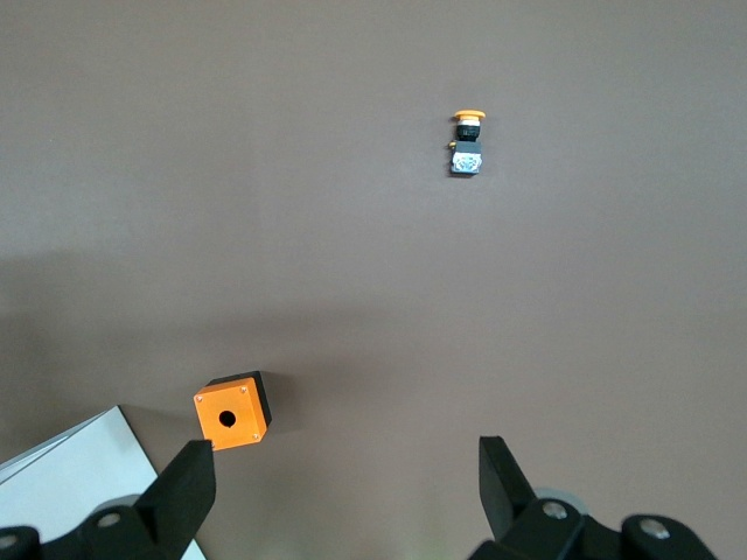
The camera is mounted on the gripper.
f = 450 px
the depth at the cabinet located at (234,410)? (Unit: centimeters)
About 57 centimeters.
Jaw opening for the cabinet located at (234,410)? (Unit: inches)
roughly 3 inches
